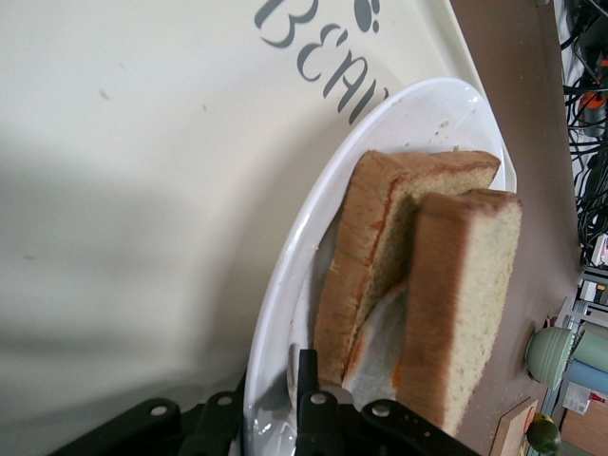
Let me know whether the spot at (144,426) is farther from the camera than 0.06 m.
Yes
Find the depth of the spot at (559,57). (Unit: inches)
Roughly 16.2 in
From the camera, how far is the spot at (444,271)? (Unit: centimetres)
Roughly 14.3 cm
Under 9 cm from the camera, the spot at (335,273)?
No
